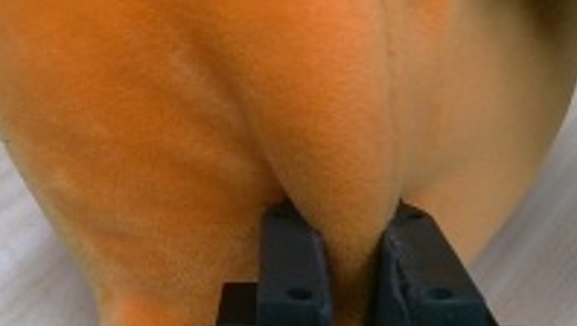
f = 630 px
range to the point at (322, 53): 92 mm
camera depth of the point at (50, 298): 147 mm
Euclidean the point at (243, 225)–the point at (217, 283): 11 mm
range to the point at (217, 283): 101 mm
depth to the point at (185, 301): 102 mm
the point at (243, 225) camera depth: 98 mm
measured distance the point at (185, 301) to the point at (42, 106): 38 mm
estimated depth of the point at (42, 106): 88 mm
